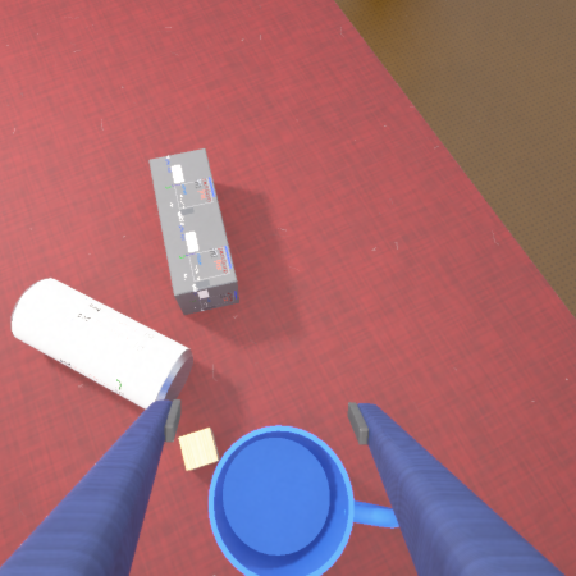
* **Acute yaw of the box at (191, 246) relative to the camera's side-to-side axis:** 75°
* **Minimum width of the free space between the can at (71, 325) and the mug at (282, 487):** 5.7 cm
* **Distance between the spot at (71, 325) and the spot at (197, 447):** 12.7 cm
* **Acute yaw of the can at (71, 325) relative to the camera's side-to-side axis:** 25°
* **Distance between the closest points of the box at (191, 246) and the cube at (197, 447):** 9.5 cm
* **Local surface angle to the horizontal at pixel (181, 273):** 0°
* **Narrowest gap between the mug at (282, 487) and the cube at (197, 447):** 0.5 cm
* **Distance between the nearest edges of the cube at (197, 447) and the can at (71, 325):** 2.1 cm
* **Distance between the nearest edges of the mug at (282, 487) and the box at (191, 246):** 10.7 cm
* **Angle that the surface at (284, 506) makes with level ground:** 0°
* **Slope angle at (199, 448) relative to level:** 0°
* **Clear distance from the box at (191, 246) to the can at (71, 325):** 2.6 cm
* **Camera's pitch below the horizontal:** 70°
